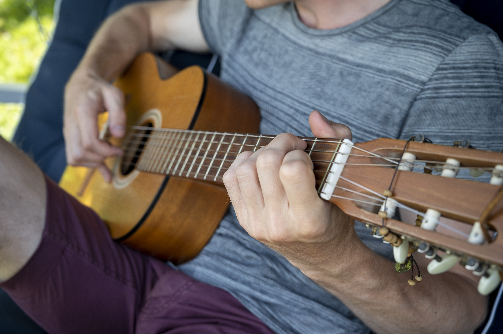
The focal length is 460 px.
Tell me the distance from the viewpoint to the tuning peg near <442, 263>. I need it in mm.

336

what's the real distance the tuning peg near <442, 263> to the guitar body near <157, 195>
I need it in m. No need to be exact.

0.41

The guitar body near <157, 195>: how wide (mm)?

290

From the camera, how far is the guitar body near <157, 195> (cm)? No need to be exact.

65

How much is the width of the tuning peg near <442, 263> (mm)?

13

